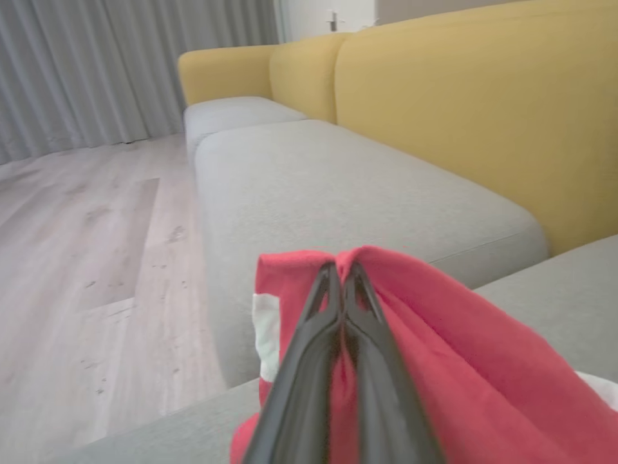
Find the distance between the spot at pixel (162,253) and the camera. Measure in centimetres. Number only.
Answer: 120.8
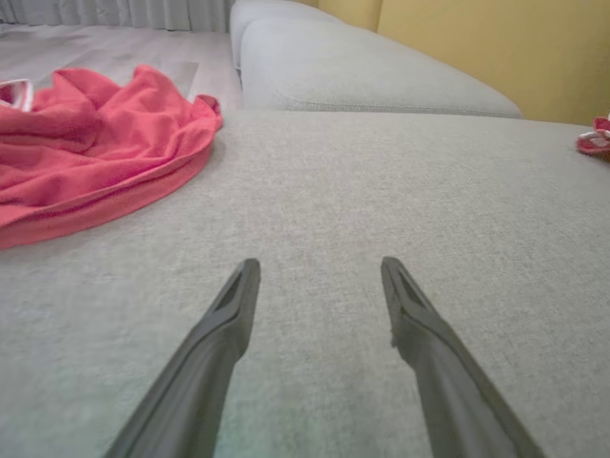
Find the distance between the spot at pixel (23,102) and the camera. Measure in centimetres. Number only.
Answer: 24.4
